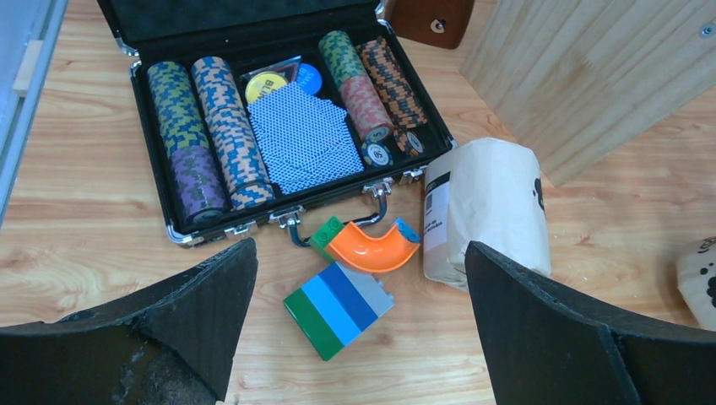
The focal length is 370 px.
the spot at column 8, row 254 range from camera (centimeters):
32.2
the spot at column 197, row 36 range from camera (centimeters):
39.1
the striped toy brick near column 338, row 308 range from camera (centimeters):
31.9
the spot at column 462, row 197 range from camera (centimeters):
31.2
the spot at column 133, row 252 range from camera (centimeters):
34.0
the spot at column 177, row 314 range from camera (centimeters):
8.3
